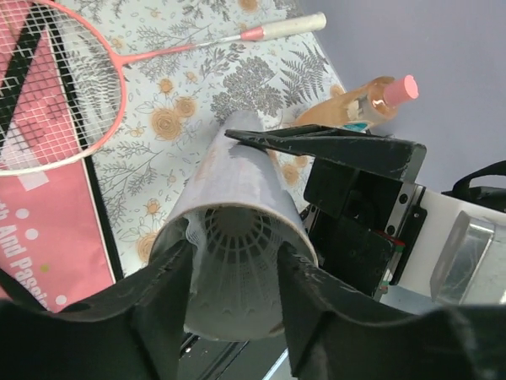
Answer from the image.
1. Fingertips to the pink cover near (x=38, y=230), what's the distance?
roughly 29.1 centimetres
